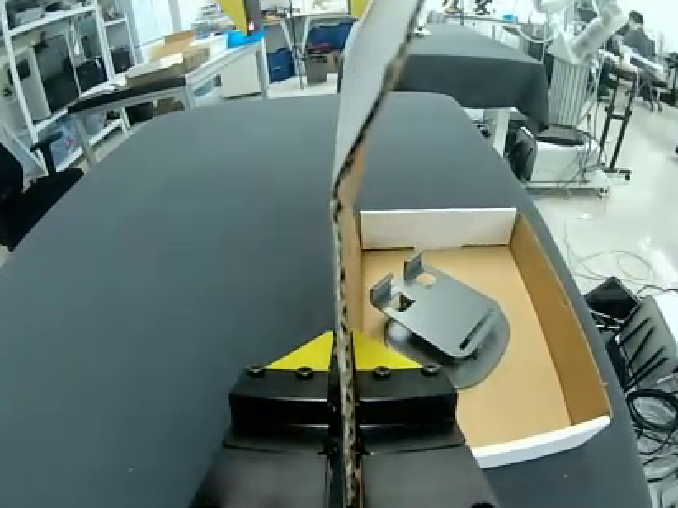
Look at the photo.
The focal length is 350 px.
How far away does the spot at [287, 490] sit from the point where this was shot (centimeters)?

5.6 centimeters

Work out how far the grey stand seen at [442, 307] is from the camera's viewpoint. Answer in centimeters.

24.7 centimeters

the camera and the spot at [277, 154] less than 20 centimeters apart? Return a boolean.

false

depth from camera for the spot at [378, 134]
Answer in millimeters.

509 millimeters

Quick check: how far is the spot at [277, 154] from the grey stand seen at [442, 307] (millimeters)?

340 millimeters

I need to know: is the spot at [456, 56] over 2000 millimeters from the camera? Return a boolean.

false

